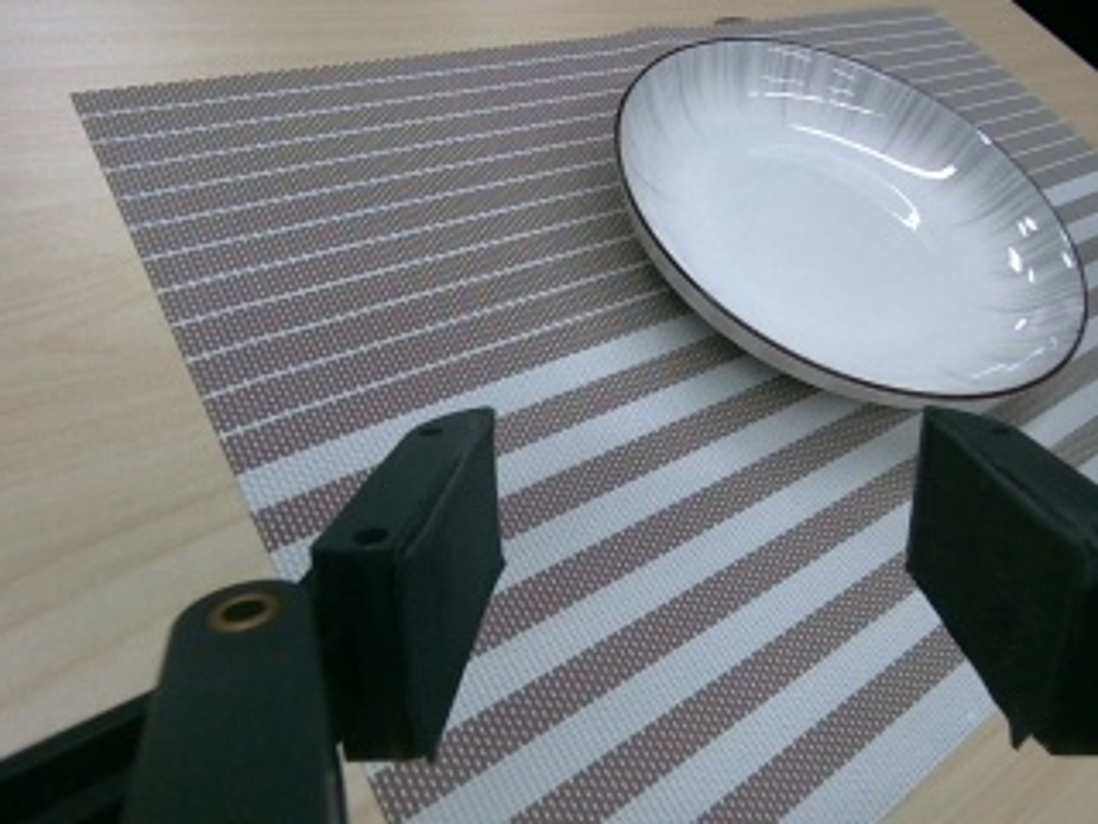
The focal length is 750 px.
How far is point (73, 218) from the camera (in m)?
0.21
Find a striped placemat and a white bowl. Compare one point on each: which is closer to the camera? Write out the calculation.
Striped placemat: at (403, 276), depth ~ 23.4 cm
White bowl: at (852, 231), depth ~ 30.4 cm
Compare the depths: 23.4 < 30.4
Answer: striped placemat
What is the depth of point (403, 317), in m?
0.23
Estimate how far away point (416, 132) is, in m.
0.27
